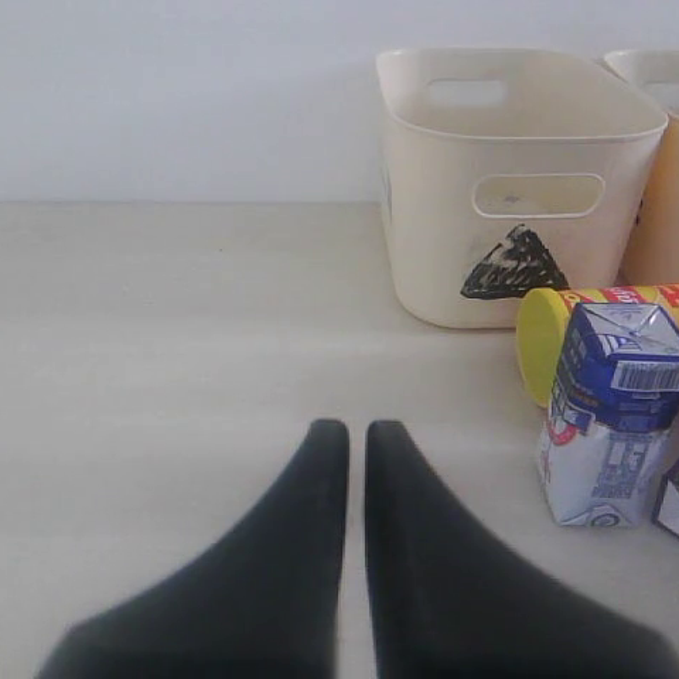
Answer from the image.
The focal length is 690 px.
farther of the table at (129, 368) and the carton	table
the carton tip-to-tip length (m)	0.115
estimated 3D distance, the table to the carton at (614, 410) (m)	0.308
